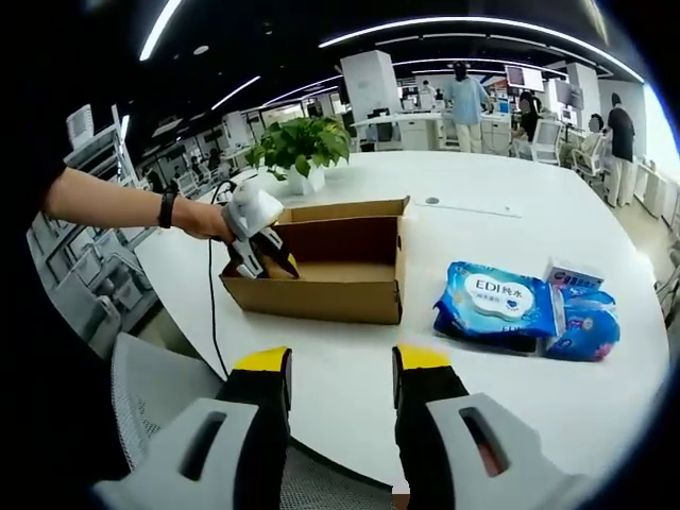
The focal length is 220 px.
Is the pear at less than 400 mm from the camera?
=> I can't answer that: there isn't a pear in the photo.
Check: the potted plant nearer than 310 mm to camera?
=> Nope
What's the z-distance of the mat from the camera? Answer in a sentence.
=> I can't find the mat in this picture.
